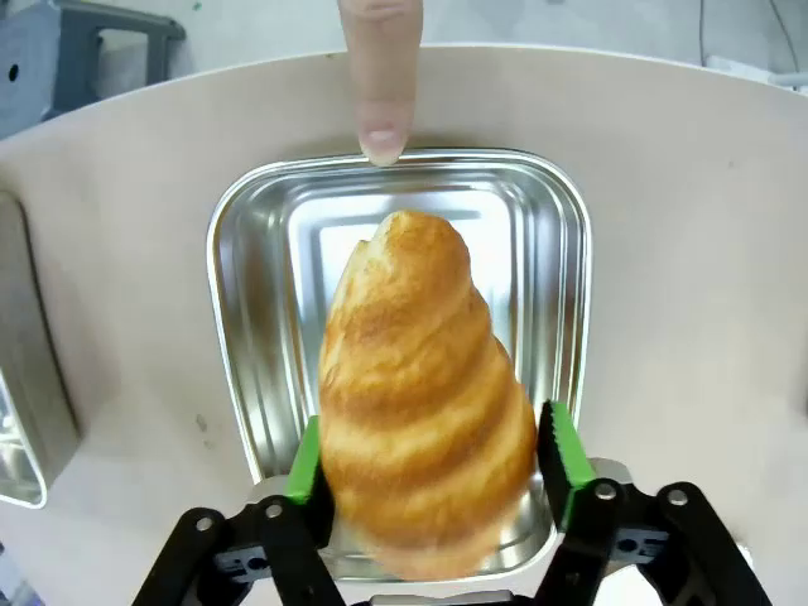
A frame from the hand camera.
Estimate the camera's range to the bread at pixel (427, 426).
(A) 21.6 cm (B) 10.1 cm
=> (B) 10.1 cm
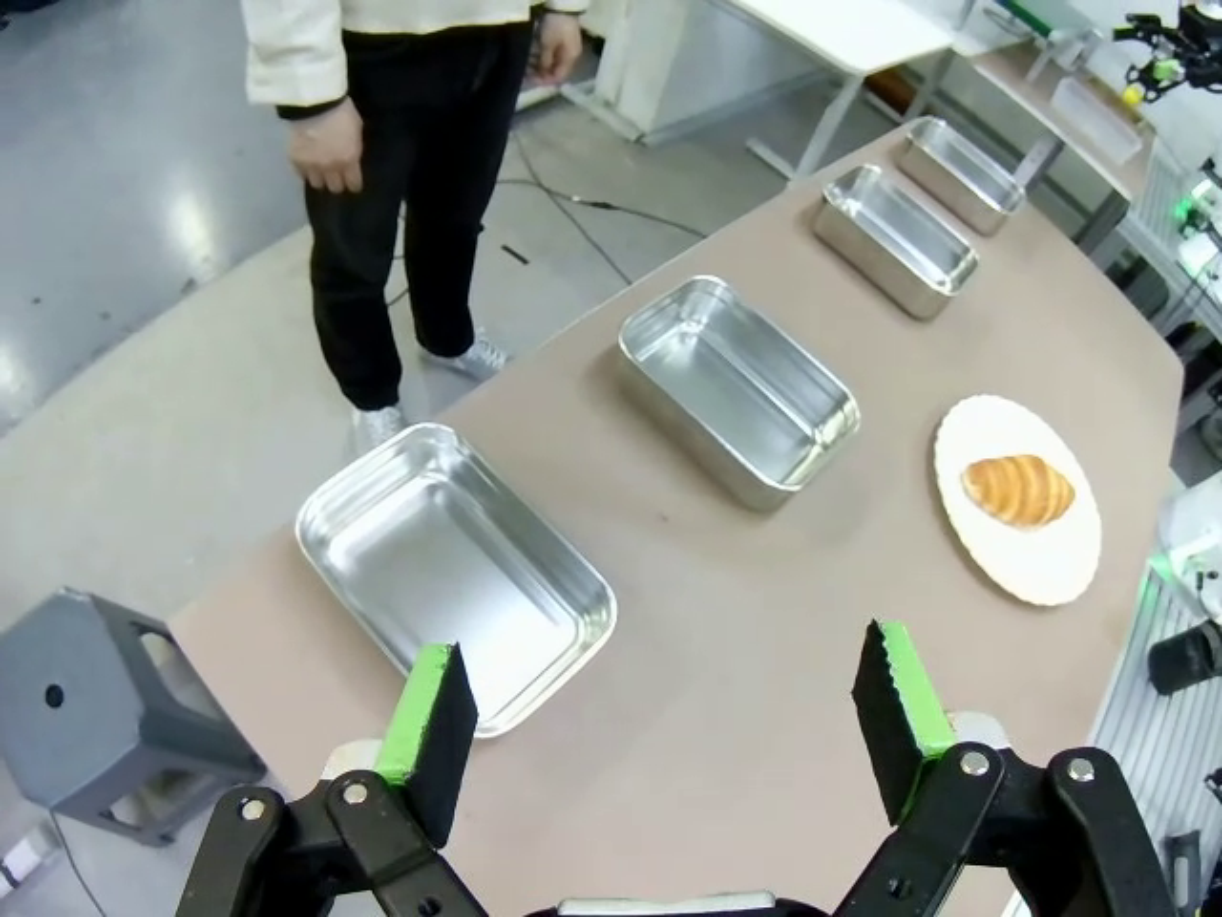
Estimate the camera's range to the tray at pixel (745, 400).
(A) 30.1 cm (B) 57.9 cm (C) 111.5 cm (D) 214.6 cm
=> (B) 57.9 cm
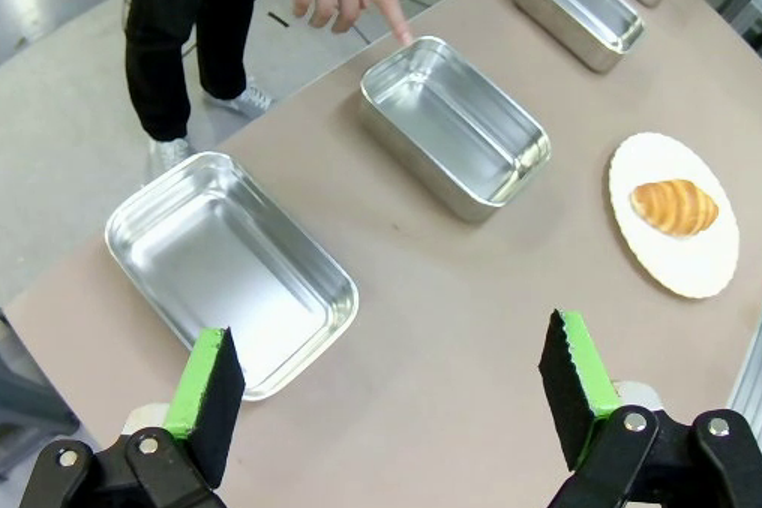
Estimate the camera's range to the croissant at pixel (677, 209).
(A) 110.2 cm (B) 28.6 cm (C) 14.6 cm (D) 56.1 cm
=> (D) 56.1 cm
